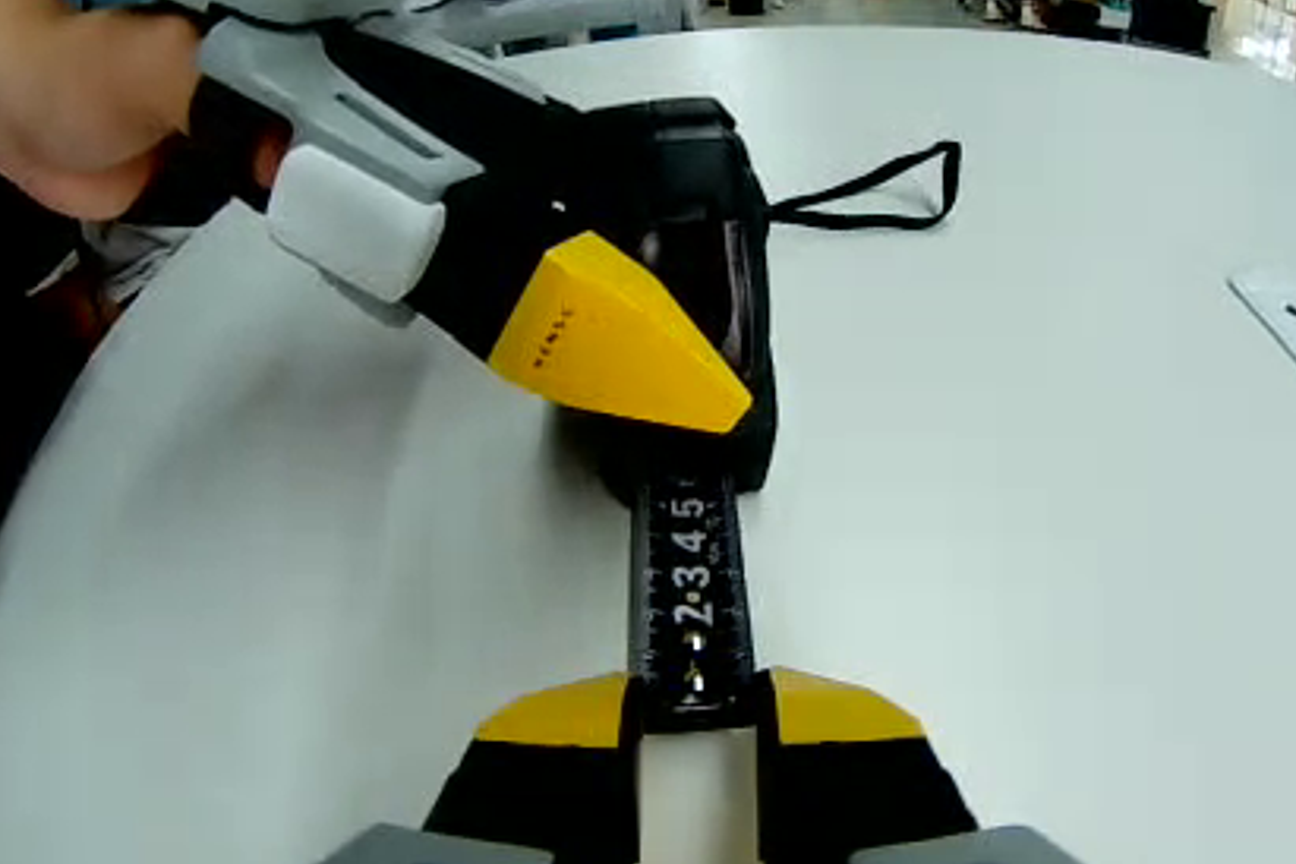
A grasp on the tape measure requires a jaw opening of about 2.2 centimetres.
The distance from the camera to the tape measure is 12.5 centimetres.
